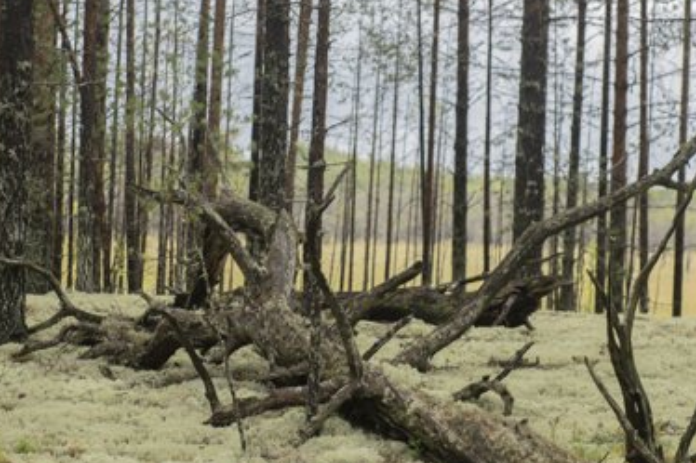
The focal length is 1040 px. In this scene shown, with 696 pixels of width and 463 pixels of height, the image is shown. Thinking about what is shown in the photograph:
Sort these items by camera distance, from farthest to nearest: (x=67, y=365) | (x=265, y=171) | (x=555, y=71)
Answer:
(x=555, y=71), (x=265, y=171), (x=67, y=365)

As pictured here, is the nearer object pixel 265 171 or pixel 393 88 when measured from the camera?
pixel 265 171

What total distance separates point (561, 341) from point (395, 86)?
23.8 metres

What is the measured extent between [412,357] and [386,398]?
1789 mm

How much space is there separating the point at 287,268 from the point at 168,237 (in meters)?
16.3

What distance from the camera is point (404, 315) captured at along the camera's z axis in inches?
401

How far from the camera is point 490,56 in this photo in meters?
28.1

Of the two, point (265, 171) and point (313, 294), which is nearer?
point (313, 294)

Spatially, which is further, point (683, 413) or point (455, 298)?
point (455, 298)

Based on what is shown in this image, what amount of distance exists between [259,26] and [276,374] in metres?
14.1

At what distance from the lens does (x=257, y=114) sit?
15.2 m

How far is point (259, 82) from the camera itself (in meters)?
15.8

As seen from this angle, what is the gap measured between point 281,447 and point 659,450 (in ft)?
9.60

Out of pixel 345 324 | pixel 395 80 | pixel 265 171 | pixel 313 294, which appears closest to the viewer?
pixel 345 324

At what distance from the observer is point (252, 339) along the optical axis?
9.28m

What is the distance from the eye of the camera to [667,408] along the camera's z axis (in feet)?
28.9

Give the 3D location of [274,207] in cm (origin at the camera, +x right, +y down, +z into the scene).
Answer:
(-91, -31, 1302)

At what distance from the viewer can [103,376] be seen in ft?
32.0

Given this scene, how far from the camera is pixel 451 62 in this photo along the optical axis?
2822cm

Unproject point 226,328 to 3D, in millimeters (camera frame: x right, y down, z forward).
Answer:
(-1058, 837, 9137)

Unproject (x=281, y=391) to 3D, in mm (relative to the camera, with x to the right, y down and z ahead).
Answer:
(-511, 1238, 8167)

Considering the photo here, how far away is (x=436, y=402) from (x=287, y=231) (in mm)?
2707

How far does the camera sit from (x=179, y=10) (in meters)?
25.7
